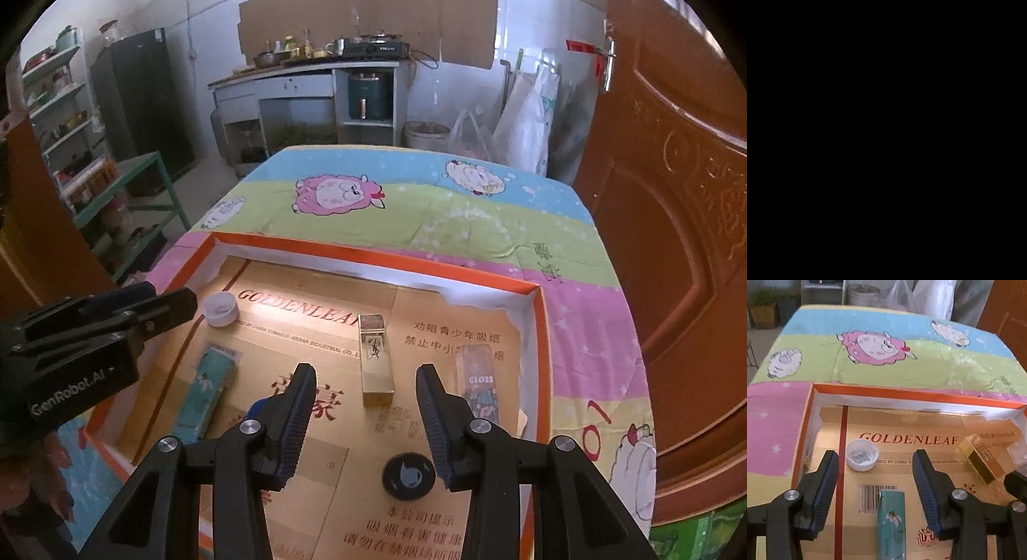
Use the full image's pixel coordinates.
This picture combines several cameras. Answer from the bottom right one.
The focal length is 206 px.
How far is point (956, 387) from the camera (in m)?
0.300
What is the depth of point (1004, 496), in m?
0.179
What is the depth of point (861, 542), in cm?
14.0
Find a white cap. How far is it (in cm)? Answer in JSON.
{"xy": [862, 455], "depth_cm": 18.4}
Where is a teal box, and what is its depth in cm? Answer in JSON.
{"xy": [891, 535], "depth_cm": 13.8}
